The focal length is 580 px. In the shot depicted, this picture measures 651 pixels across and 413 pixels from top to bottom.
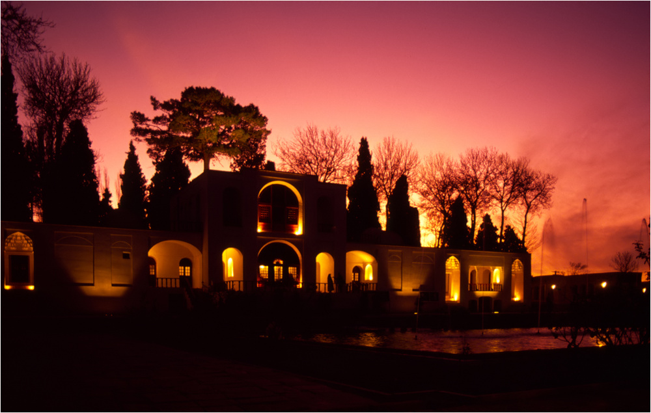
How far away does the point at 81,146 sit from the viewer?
115ft

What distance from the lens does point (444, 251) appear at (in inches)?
1437

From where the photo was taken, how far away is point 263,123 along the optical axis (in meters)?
38.7

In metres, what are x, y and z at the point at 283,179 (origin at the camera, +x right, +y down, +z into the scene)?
(-2.24, -1.42, 30.89)

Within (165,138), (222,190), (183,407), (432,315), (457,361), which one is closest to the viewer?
(183,407)

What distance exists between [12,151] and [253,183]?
1105 centimetres

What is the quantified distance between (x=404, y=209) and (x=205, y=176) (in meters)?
18.2

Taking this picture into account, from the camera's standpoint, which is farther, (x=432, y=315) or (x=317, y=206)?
(x=317, y=206)

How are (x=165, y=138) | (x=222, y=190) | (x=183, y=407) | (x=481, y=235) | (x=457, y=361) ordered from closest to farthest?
(x=183, y=407) → (x=457, y=361) → (x=222, y=190) → (x=165, y=138) → (x=481, y=235)

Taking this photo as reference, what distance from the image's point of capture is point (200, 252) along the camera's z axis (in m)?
29.3

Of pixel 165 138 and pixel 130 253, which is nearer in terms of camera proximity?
pixel 130 253

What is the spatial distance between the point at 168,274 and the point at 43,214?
10.4 m

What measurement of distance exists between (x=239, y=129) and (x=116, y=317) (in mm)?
20046

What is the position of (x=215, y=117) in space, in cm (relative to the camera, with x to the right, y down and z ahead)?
(-697, -563, 3666)

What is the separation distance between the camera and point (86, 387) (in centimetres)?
674

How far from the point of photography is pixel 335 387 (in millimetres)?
7441

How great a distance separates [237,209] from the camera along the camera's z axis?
98.5 ft

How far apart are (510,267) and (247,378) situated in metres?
34.8

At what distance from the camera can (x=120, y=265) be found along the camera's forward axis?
26891 mm

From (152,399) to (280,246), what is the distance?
24.9 meters

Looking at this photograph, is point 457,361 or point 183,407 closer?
point 183,407

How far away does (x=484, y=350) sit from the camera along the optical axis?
13406 mm

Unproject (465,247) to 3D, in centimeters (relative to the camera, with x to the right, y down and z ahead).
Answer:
(1036, 304, 4306)
